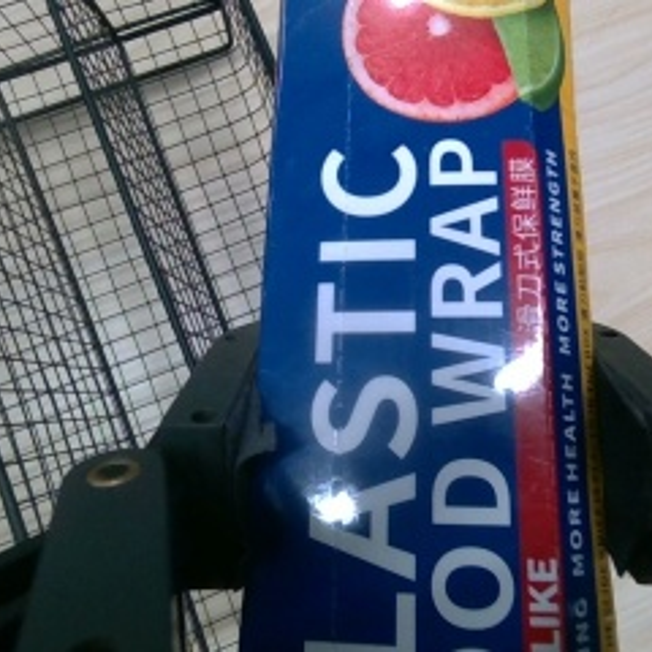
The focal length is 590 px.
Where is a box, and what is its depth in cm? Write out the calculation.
Pixel: (427, 522)
Opposite edges: (264, 326), (588, 326)
Span in the image = 588 - 264 = 324 px
Physical span ≈ 4.6 cm
Depth = focal length × physical span / span in the image = 590 × 4.6 / 324 = 8.4 cm
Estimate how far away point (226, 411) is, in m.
0.07
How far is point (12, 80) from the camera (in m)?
0.36
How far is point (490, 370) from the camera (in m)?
0.08
